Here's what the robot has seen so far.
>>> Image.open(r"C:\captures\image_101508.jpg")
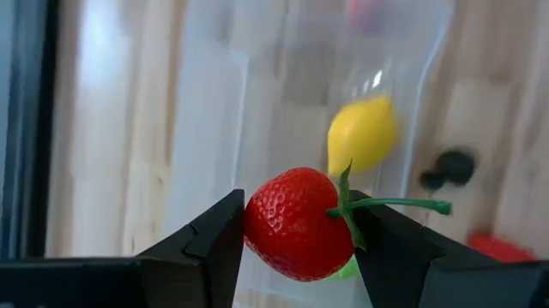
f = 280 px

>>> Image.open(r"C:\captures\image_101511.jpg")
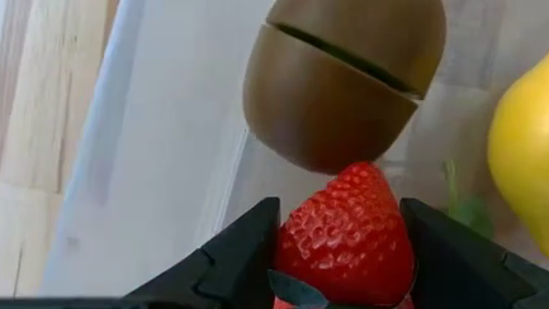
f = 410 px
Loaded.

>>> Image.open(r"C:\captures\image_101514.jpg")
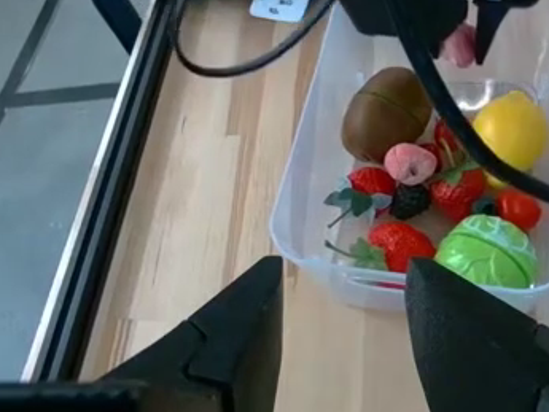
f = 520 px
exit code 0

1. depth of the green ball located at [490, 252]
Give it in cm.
Somewhere near 23.7 cm.
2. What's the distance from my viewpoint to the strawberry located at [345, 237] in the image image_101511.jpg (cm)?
That's 8.6 cm.
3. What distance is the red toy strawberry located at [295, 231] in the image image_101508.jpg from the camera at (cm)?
Roughly 8.6 cm.
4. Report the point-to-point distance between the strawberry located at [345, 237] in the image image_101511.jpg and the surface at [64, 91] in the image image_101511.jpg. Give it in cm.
Around 13.3 cm.
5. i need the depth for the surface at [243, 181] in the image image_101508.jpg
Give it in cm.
It's roughly 24.4 cm from the lens.
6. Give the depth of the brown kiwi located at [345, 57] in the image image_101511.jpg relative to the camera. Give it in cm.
It's about 10.1 cm away.
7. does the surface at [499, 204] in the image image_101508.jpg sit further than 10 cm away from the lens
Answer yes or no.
yes
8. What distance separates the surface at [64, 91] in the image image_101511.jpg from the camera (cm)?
Around 16.7 cm.
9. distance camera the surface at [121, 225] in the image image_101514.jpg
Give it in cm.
38.9 cm, roughly.
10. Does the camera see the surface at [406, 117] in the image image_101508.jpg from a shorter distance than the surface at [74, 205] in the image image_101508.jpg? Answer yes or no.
yes
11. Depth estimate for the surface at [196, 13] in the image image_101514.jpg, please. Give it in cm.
The depth is 48.7 cm.
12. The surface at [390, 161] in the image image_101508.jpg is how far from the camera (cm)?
Roughly 21.5 cm from the viewpoint.
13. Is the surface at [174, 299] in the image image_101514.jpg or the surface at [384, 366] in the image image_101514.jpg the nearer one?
The surface at [384, 366] in the image image_101514.jpg is in front.
